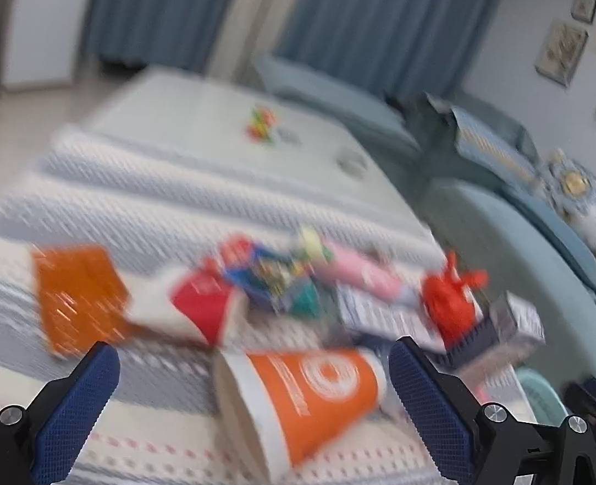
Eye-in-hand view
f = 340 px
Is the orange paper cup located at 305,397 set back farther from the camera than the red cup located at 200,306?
no
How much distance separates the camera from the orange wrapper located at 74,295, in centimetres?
~22.2cm
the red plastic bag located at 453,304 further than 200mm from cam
yes
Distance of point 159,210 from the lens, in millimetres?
~372mm
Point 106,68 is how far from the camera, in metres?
~1.831m
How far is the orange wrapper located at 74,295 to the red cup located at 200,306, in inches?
~4.2in
